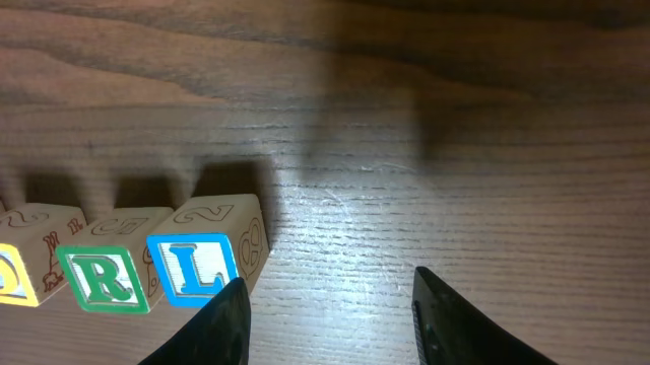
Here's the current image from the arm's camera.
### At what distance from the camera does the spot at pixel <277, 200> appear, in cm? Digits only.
13

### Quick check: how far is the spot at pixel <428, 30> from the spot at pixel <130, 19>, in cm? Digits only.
10

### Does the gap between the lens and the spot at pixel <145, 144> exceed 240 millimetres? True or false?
false

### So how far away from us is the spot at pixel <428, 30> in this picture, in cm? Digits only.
10

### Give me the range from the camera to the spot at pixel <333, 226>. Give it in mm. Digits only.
132

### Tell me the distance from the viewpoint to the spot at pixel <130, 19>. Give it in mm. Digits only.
112

